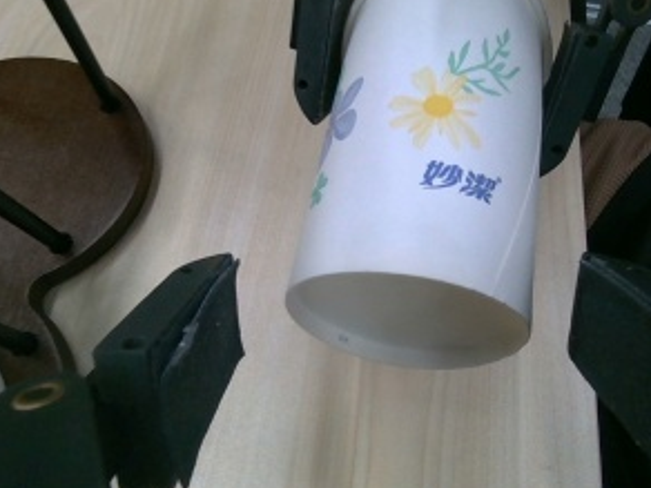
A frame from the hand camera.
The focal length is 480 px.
> Quick check: how far is point column 21, row 145 from point column 56, row 166, in inches? Digits only.
0.7
> Quick check: how far is point column 304, row 326 from point column 1, row 65, in inches? Digits only.
7.5
> Quick check: how far is point column 264, row 261 from point column 516, row 21, in inches? Digits only.
4.8
